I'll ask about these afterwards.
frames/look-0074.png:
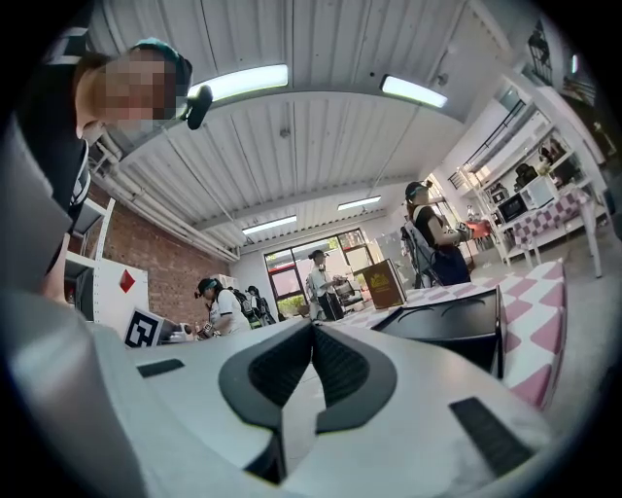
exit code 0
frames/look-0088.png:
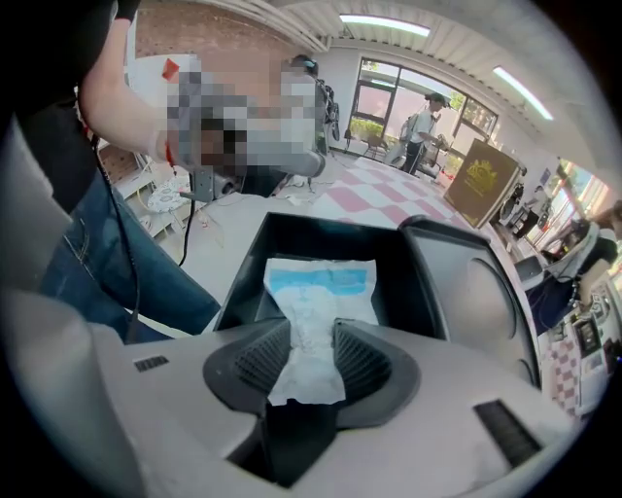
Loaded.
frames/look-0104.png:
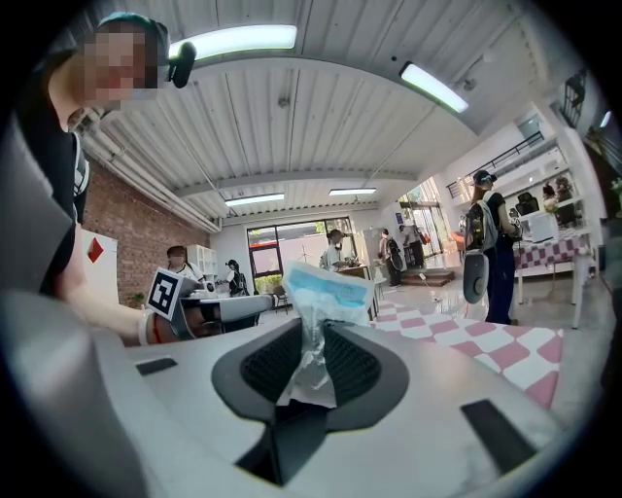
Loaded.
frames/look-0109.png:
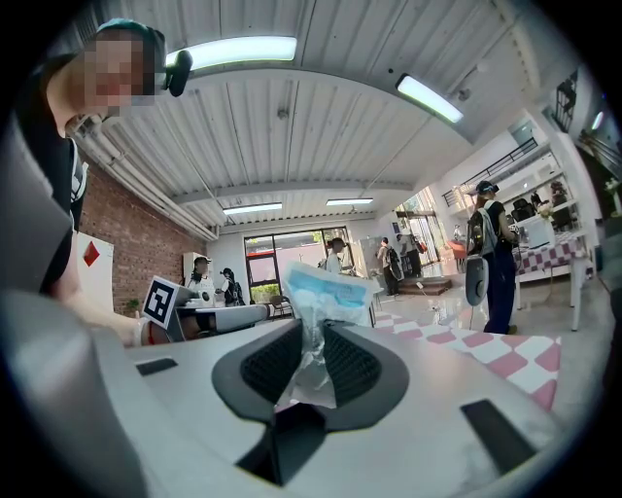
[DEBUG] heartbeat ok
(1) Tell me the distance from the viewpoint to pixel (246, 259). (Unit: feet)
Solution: approx. 13.6 feet
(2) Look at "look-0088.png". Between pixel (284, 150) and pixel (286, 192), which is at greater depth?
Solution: pixel (286, 192)
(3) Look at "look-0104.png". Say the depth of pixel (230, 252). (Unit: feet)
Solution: approx. 13.1 feet
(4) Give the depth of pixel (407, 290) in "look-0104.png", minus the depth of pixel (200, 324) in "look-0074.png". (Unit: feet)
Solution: 3.1 feet
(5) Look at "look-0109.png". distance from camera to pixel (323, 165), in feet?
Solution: approx. 8.2 feet
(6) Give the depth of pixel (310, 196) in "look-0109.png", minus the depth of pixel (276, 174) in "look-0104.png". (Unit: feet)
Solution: 2.8 feet
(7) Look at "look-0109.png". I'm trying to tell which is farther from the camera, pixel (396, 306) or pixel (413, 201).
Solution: pixel (413, 201)
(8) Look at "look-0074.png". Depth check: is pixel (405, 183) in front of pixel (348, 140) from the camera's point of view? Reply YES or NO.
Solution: NO
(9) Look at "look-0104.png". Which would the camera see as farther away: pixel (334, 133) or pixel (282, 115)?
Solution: pixel (334, 133)
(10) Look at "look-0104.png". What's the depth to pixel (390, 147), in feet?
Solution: approx. 7.6 feet
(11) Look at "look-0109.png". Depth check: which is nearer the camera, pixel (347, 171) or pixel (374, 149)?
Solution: pixel (374, 149)
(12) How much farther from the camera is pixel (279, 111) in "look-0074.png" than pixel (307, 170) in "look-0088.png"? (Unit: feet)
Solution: 4.1 feet
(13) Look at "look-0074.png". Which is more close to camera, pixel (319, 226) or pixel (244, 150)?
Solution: pixel (244, 150)
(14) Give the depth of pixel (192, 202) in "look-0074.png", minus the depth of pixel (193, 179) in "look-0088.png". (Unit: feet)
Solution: 6.6 feet
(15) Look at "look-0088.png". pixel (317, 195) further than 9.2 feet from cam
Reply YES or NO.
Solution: NO
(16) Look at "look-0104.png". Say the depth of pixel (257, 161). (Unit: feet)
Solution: approx. 7.3 feet
